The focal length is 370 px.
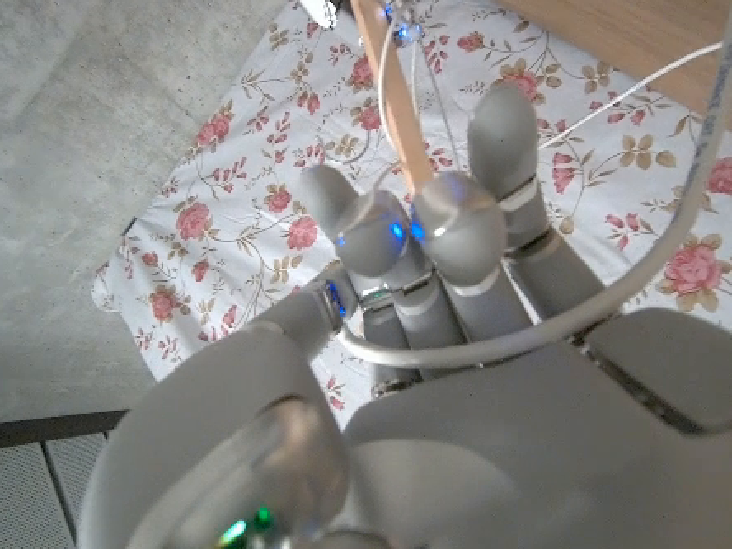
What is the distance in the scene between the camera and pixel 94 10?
2.291 ft

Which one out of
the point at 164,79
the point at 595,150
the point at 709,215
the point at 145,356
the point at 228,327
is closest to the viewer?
the point at 709,215

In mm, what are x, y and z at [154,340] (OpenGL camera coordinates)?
(-412, -119, -730)

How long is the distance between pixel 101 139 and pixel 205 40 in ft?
1.014

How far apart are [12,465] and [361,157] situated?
4.318 ft

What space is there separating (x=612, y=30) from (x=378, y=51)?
0.350m

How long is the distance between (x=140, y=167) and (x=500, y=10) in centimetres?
86.8

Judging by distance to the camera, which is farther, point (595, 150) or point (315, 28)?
point (315, 28)

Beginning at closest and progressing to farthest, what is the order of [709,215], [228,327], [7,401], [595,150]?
[709,215], [595,150], [228,327], [7,401]

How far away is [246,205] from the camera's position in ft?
2.402

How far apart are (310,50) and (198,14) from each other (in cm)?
26.7

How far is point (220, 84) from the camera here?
0.934 metres

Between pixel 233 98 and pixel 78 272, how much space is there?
2.032 ft

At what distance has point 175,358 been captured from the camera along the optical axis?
0.691m

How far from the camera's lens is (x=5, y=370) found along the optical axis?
3.431 feet

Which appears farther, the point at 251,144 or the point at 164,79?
the point at 164,79

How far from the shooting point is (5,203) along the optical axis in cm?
79.9

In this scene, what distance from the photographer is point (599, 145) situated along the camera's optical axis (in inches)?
19.81

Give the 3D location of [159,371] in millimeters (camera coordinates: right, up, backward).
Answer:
(-393, -171, -713)

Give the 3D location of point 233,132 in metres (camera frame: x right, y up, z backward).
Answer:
(-0.285, 0.281, -0.802)

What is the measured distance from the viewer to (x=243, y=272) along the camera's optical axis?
2.244 feet

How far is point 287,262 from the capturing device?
0.652 metres

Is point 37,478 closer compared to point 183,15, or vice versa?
point 183,15
